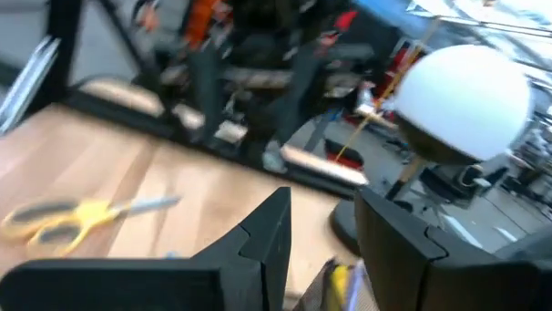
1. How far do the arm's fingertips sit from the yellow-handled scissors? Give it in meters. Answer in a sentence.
It's 0.340 m.
